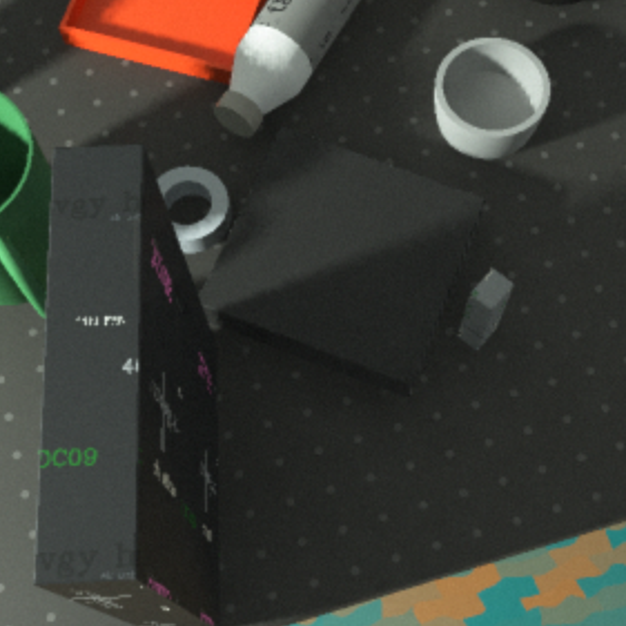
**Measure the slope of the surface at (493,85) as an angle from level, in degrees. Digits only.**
1

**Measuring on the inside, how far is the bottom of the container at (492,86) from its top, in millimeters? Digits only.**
27

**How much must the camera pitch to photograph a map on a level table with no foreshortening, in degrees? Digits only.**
22

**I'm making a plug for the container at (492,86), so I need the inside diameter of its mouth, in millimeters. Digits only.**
65

